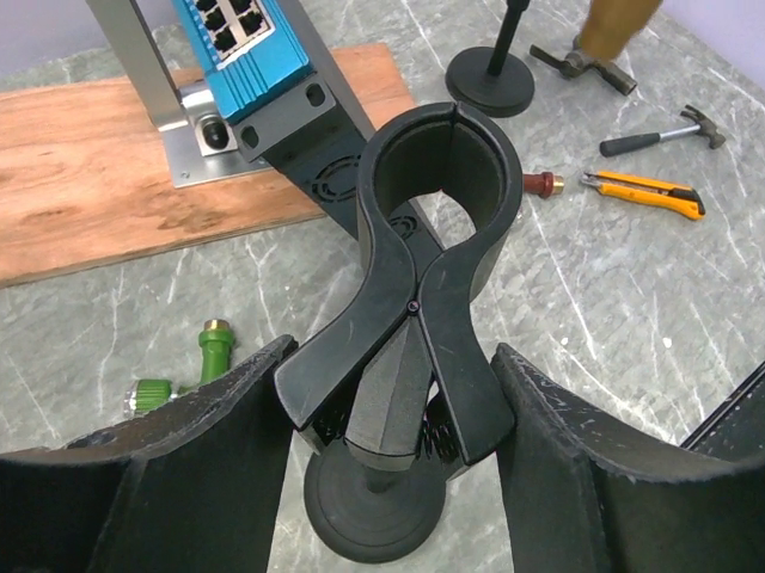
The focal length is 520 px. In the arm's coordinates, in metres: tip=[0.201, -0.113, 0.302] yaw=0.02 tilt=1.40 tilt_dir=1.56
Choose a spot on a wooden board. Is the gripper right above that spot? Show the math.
Wooden board: pixel (79, 208)
Going straight down, the gripper lands at: (397, 350)
Error right in the image ≈ -0.271 m
Error up in the image ≈ 0.233 m
Image right, in the arm's axes = (cos(yaw), sin(yaw)) = (cos(0.02), sin(0.02)) = (1.000, 0.020)
Image up, in the arm's axes = (-sin(yaw), cos(yaw)) = (-0.020, 1.000)
Move = error right · image right + error up · image up = -0.271 · (1.000, 0.020) + 0.233 · (-0.020, 1.000) = (-0.276, 0.228) m
Goal = tip + move = (0.201, -0.113) + (-0.276, 0.228) = (-0.075, 0.115) m
Length of the move = √((-0.276)² + 0.228²) = 0.358 m
Lined up (within 0.02 m)? 0.358 ≥ 0.02, so no
